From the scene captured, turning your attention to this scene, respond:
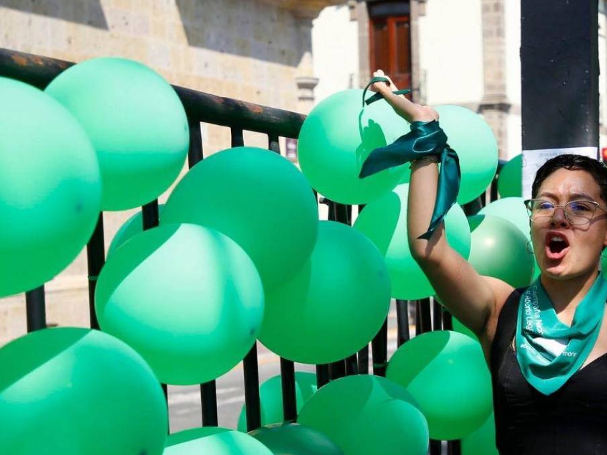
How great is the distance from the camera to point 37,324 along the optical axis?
2430 millimetres

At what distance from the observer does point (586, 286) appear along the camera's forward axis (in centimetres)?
267

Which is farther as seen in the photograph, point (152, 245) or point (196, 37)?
point (196, 37)

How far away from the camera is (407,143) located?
9.02 ft

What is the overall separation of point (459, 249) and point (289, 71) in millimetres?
16557

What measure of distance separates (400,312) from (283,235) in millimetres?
1476

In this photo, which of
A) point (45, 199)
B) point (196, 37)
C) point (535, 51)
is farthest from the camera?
point (196, 37)

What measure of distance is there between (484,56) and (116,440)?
94.1 feet

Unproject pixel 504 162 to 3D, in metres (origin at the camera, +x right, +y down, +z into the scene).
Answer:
(0.86, -0.28, 4.71)

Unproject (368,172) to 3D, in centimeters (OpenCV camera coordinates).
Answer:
(16, -14, 280)

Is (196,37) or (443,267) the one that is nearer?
(443,267)

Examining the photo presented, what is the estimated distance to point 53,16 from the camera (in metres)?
14.6

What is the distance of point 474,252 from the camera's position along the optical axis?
352cm

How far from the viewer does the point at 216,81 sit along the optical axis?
58.5 ft

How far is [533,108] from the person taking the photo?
3.90 meters

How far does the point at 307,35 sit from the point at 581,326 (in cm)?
1783

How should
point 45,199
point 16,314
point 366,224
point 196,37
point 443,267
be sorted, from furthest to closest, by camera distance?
1. point 196,37
2. point 16,314
3. point 366,224
4. point 443,267
5. point 45,199

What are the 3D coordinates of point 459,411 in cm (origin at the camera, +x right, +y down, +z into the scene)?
(47, 56, 330)

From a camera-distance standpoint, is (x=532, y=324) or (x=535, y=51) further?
(x=535, y=51)

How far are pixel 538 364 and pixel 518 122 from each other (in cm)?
2866

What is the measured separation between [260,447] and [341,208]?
1.42 meters

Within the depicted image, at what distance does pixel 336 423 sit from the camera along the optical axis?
9.81ft

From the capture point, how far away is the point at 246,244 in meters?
2.50
